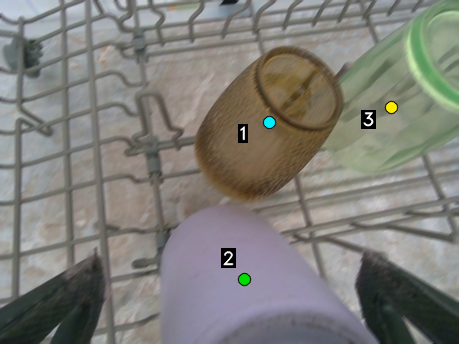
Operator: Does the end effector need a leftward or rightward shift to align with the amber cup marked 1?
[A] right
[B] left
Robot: A
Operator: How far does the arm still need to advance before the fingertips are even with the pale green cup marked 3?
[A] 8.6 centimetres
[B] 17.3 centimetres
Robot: A
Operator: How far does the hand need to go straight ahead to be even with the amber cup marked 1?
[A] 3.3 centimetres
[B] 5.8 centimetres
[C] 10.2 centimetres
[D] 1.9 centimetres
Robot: B
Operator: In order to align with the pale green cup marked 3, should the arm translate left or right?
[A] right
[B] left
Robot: A
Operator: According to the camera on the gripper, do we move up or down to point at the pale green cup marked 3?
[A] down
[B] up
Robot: B
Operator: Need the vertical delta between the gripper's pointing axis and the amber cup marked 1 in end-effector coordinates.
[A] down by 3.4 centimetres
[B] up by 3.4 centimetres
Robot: B
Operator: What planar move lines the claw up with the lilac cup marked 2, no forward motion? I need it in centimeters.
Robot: right by 0.4 centimetres / down by 0.2 centimetres
